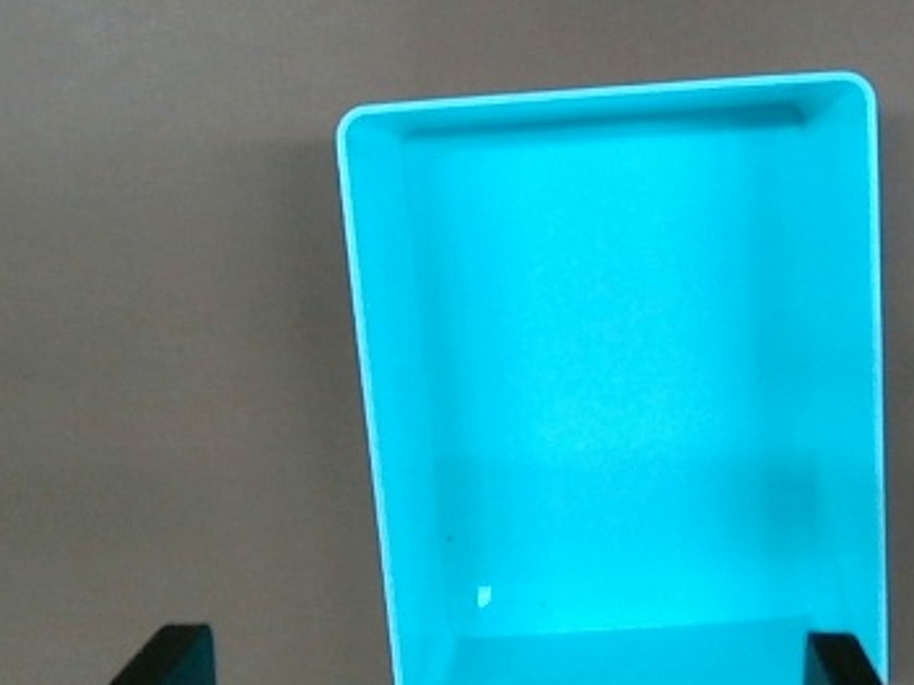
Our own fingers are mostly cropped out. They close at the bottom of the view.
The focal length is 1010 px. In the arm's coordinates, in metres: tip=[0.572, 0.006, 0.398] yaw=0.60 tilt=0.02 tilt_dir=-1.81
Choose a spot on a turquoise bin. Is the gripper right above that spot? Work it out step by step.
Turquoise bin: pixel (616, 284)
Going straight down, the gripper lands at: (567, 303)
Offset right in the picture ≈ 0.028 m
Offset up in the picture ≈ 0.010 m
Picture right, in the arm's axes = (cos(yaw), sin(yaw)) = (cos(0.60), sin(0.60)) = (0.825, 0.565)
Picture up, in the arm's axes = (-sin(yaw), cos(yaw)) = (-0.565, 0.825)
Move = offset right × picture right + offset up × picture up = 0.028 × (0.825, 0.565) + 0.010 × (-0.565, 0.825) = (0.017, 0.024) m
Goal = tip + move = (0.572, 0.006) + (0.017, 0.024) = (0.589, 0.030) m
Length of the move = √(0.017² + 0.024²) = 0.029 m
Lined up (within 0.02 m)? 0.029 ≥ 0.02, so no
